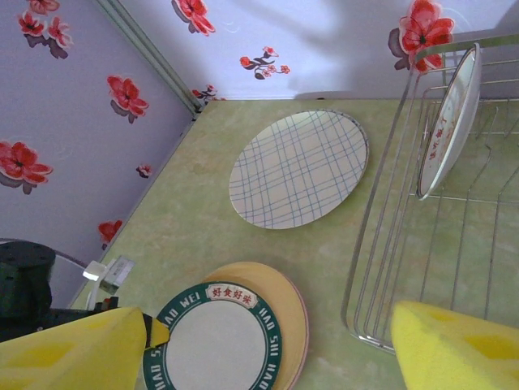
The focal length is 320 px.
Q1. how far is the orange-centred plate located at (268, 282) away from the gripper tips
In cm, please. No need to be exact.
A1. 37 cm

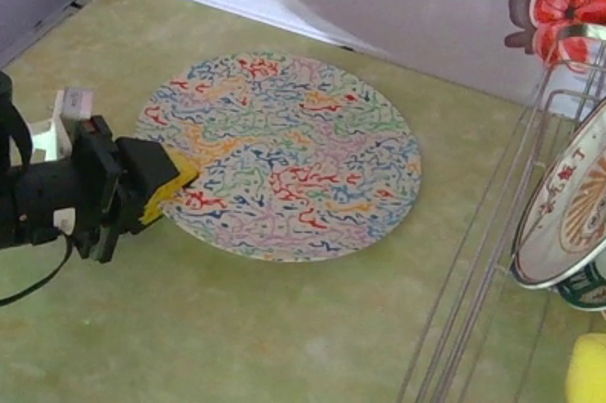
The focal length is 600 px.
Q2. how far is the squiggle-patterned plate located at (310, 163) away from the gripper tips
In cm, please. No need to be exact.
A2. 44 cm

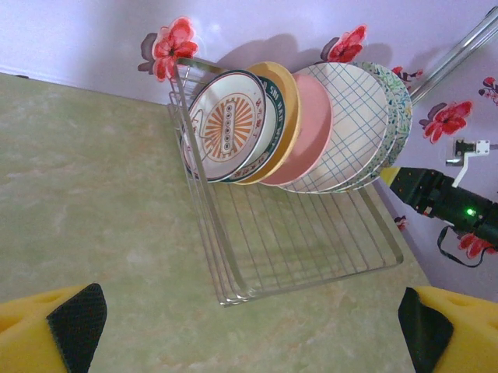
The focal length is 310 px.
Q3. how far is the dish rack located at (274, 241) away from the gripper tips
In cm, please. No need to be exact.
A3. 43 cm

